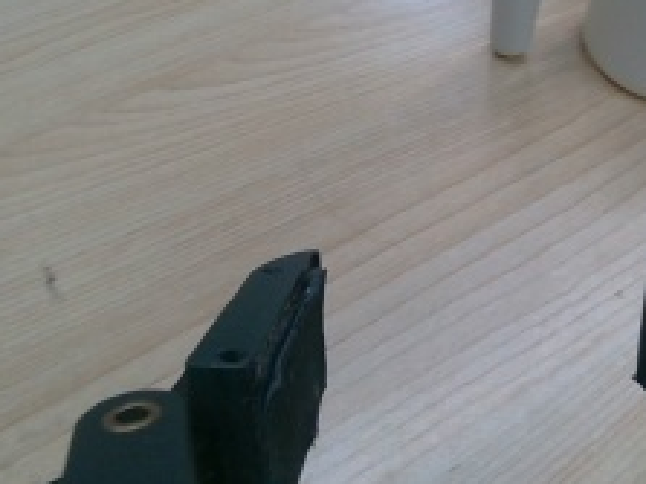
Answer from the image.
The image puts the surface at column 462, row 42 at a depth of 10.4 inches.
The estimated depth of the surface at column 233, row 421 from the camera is 2.9 inches.
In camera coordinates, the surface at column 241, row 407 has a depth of 2.8 inches.
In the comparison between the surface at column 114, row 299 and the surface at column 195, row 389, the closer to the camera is the surface at column 195, row 389.
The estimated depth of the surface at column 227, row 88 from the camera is 10.4 inches.
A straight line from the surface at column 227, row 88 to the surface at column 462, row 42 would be 3.9 inches long.
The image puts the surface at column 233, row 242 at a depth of 8.8 inches.
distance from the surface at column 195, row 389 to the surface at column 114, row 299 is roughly 6.1 inches
